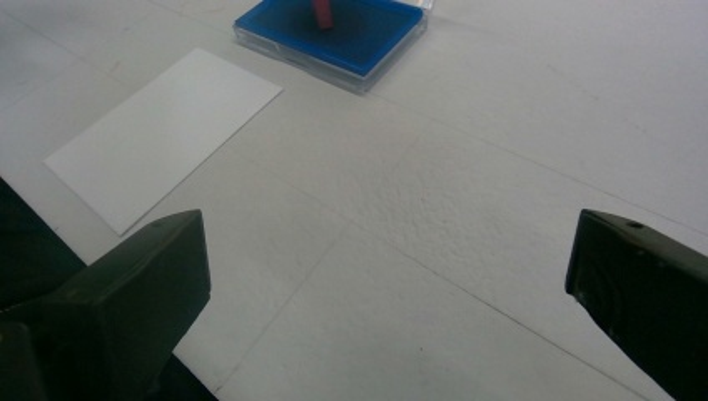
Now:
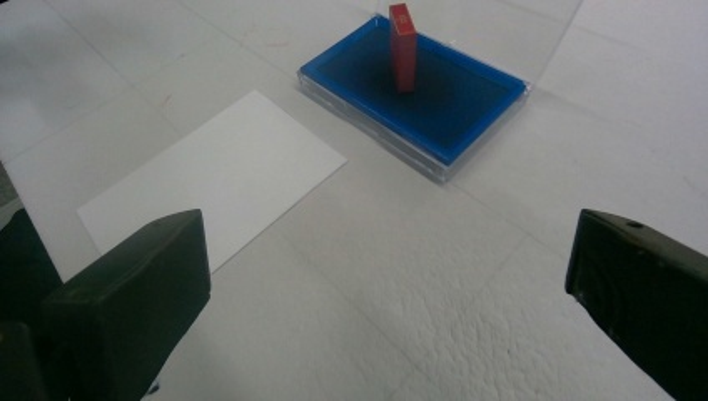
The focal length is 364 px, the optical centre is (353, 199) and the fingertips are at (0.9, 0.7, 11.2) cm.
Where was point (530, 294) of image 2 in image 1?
[436, 159]
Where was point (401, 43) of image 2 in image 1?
out of view
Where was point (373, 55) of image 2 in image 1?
[297, 4]
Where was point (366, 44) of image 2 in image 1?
out of view
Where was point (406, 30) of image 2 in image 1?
out of view
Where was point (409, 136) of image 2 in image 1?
[331, 58]
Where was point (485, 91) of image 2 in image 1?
[390, 19]
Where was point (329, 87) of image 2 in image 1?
[261, 33]
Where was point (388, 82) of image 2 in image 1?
[311, 23]
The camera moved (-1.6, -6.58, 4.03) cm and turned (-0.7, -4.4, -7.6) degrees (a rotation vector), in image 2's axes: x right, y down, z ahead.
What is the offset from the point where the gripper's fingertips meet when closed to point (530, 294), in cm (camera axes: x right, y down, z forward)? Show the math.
Match in image 1: (436, 159)
Lens distortion: small
With the camera's turn undone = (436, 159) rotated by (0.7, 4.4, 7.6) degrees = (471, 167)
Shift in y = 167 - 294 = -127 px
Pixels from centre = 167 - 199 = -32 px
Depth = (focal length · move down - pixels from centre · move ahead) / shift = (364 · (-6.58) - (-32) · 4.03) / (-127) = (-2395.12 - (-128.96)) / (-127) = -2266.16 / (-127) = 17.8 cm
Right of the camera = (x - centre x) · depth / focal length = (530 - 353) · 17.8 / 364 = 8.7 cm
Down from the camera = (y - centre y) · depth / focal length = (294 - 199) · 17.8 / 364 = 4.6 cm
From the fingertips = (right, down, depth) - fingertips = (8.7, 4.6, 17.8) - (0.9, 0.7, 11.2) = (7.8, 3.9, 6.6) cm
Between the fingers? no
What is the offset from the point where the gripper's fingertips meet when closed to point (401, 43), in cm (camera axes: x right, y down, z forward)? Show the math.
Match in image 1: out of view, so can't triangulate
Depth ≈ 20.7 cm
Right of the camera = (x - centre x) · depth / focal length = (401 - 353) · 20.7 / 364 = 2.7 cm
Down from the camera = (y - centre y) · depth / focal length = (43 - 199) · 20.7 / 364 = -8.9 cm
From the fingertips = (right, down, depth) - fingertips = (2.7, -8.9, 20.7) - (0.9, 0.7, 11.2) = (1.8, -9.6, 9.5) cm
Between the fingers? no
